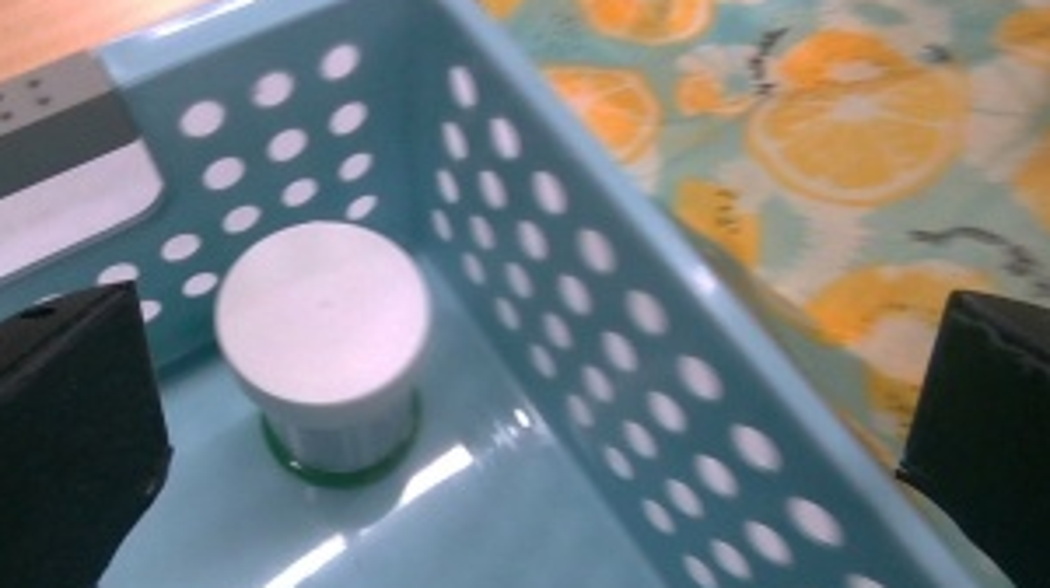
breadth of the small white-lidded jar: 3.8 cm
